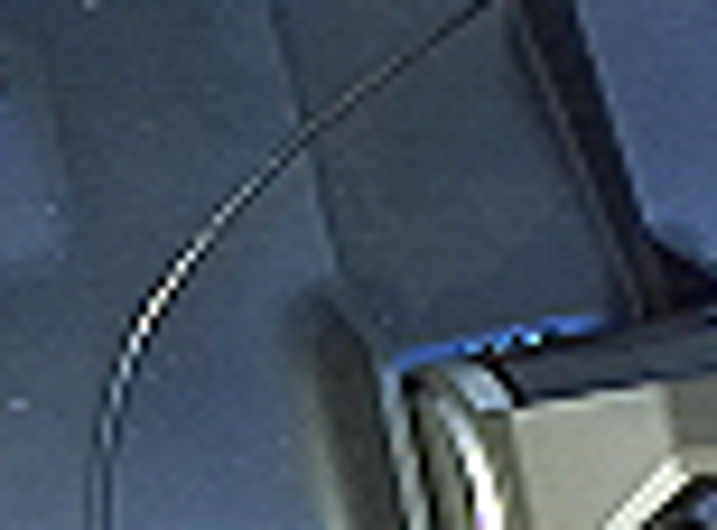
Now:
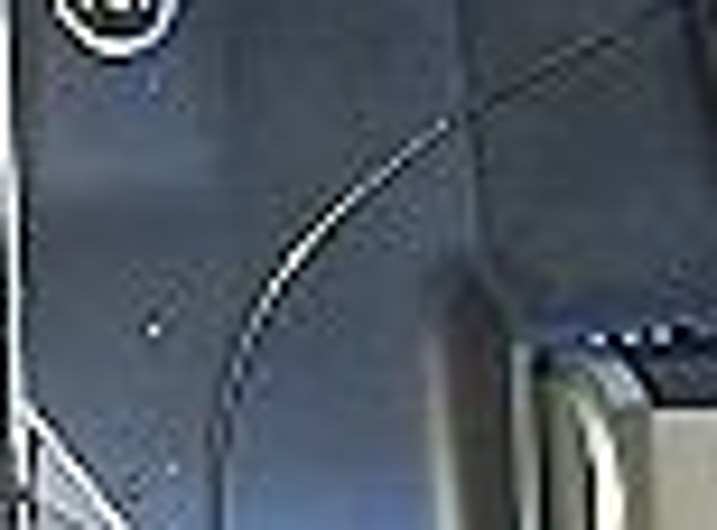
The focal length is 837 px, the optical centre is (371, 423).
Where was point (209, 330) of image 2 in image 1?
[73, 397]
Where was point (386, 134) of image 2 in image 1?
[228, 176]
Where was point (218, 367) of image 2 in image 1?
[88, 433]
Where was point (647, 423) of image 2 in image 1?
[508, 422]
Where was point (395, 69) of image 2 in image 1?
[229, 117]
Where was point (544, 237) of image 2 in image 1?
[403, 260]
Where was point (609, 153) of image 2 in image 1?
[455, 172]
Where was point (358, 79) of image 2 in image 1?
[193, 131]
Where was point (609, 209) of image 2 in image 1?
[463, 225]
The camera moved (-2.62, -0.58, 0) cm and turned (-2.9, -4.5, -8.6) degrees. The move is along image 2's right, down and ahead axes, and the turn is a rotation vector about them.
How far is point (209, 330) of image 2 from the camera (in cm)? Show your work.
Same point in image 1: (73, 397)
Lens distortion: small
Corrected for the turn = (73, 397) rotated by (2.9, 4.5, 8.6) degrees = (154, 317)
Disparity in x = 154 - 209 = -55 px
Pixels from centre = 154 - 371 = -217 px
Depth = (focal length · move right - pixels from centre · move ahead) / disparity = (837 · (-2.62) - (-217) · 0) / (-55) = (-2192.94 - 0) / (-55) = -2192.94 / (-55) = 39.9 cm
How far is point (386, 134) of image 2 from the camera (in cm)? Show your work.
Same point in image 1: (228, 176)
Lens distortion: small
Corrected for the turn = (228, 176) rotated by (2.9, 4.5, 8.6) degrees = (335, 118)
Disparity in x = 335 - 386 = -51 px
Pixels from centre = 335 - 371 = -36 px
Depth = (focal length · move right - pixels from centre · move ahead) / disparity = (837 · (-2.62) - (-36) · 0) / (-51) = (-2192.94 - 0) / (-51) = -2192.94 / (-51) = 43.0 cm
